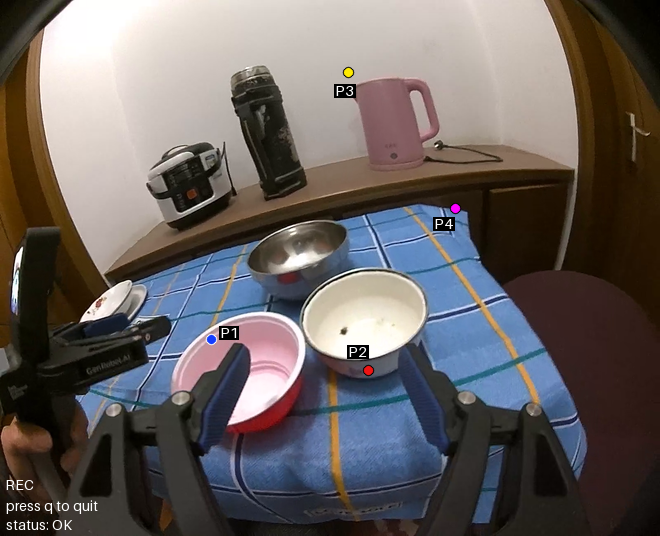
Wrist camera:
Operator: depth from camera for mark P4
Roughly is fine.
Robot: about 0.48 m
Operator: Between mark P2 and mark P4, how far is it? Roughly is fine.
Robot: about 0.46 m
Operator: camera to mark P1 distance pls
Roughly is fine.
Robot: about 0.22 m
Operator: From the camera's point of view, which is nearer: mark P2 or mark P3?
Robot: mark P2
